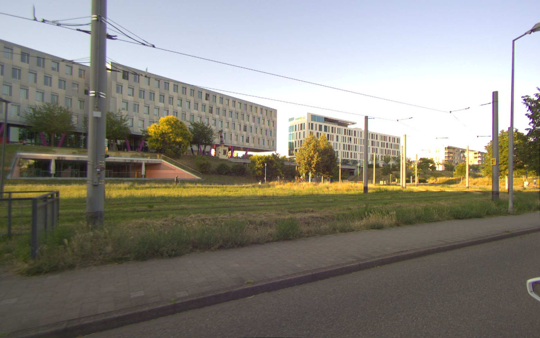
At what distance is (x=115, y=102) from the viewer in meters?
68.0

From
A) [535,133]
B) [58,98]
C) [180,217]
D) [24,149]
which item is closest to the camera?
[180,217]

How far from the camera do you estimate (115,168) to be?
57.9m

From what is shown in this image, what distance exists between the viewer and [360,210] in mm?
10086

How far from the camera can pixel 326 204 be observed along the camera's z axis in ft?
40.2

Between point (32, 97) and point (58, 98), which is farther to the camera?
point (58, 98)

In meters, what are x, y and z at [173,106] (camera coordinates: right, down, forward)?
(-28.09, -17.48, 78.78)

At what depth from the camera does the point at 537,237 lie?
23.8 feet

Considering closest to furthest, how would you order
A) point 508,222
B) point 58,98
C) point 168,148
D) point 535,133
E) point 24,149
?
point 508,222, point 535,133, point 24,149, point 168,148, point 58,98

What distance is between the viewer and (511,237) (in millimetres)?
7216

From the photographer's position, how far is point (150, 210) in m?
9.60

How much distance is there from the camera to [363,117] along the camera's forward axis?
2391cm

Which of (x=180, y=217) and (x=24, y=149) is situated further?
(x=24, y=149)

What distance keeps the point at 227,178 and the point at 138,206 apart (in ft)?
164

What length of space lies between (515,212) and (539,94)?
15668 mm

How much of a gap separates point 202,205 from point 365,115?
58.2ft

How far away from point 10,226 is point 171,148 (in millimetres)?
56940

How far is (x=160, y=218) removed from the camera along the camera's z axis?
7755 millimetres

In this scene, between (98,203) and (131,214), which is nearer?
(98,203)

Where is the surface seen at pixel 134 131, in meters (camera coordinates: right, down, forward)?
(-35.32, -9.84, 70.96)

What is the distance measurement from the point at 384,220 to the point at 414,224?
85cm

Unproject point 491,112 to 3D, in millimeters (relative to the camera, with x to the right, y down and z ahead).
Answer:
(13407, -3441, 16905)

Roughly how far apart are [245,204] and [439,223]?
23.4ft
